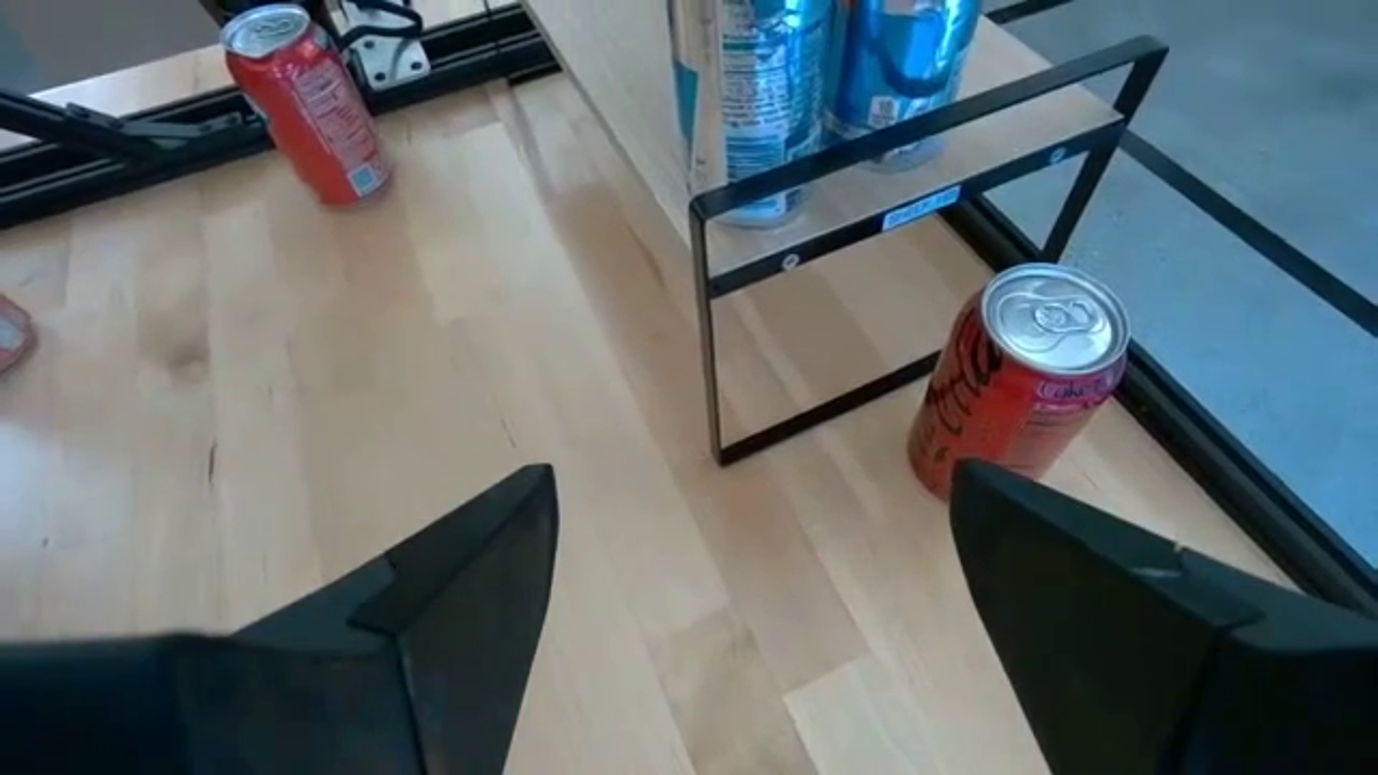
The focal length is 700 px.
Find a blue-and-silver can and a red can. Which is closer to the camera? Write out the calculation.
Blue-and-silver can: pixel (901, 39), depth ≈ 24.2 cm
Red can: pixel (285, 61), depth ≈ 42.3 cm
Compare the depths: 24.2 < 42.3
Answer: blue-and-silver can
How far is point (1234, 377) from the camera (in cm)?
133.6
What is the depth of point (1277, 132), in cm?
170.9
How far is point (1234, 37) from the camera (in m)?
1.926
